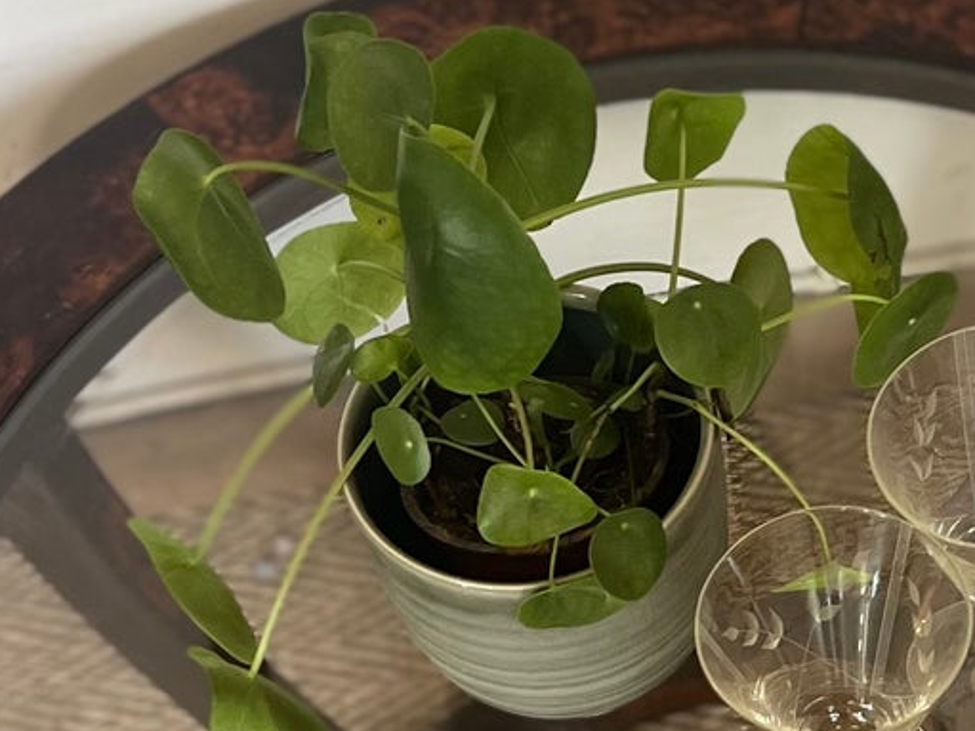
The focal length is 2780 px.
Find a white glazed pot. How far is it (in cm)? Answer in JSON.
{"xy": [554, 653], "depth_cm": 83.8}
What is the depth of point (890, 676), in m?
0.867
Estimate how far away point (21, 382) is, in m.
0.949
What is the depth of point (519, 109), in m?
0.756
